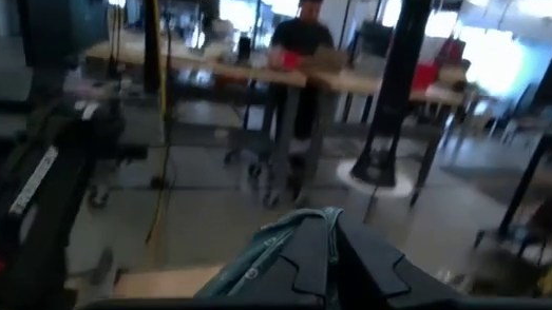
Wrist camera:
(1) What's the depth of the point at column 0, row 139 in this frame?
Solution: 71 centimetres
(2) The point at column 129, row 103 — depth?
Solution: 107 centimetres
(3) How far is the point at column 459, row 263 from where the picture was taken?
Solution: 212 centimetres
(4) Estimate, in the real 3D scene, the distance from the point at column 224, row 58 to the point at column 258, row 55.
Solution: 26 centimetres
